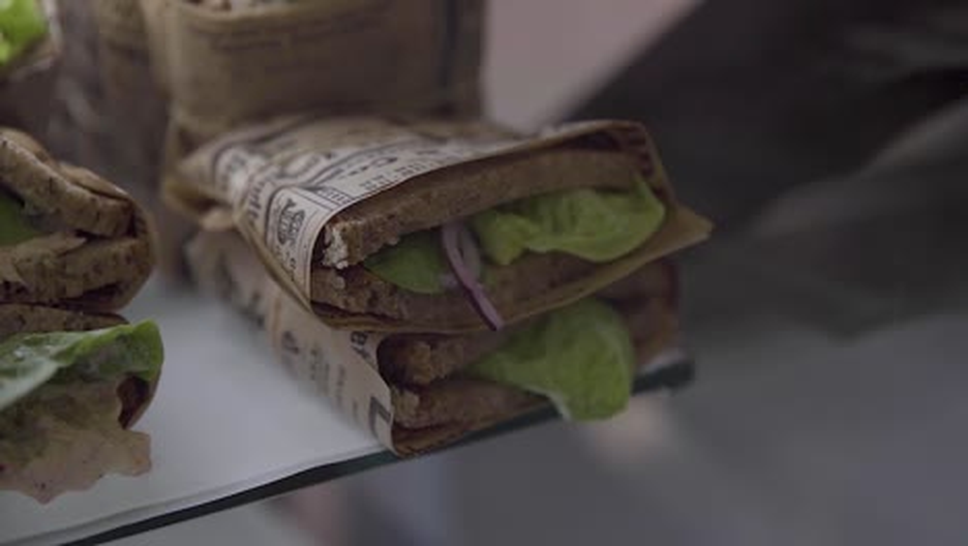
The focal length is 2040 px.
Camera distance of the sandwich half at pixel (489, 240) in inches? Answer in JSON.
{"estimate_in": 24.2}
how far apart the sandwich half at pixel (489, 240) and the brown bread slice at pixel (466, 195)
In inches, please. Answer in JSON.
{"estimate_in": 0.8}
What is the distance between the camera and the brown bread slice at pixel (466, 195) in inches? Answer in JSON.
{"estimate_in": 23.7}
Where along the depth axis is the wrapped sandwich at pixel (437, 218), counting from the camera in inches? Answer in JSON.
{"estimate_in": 23.5}
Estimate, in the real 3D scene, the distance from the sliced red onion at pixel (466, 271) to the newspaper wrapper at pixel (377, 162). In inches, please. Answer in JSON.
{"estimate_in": 1.7}
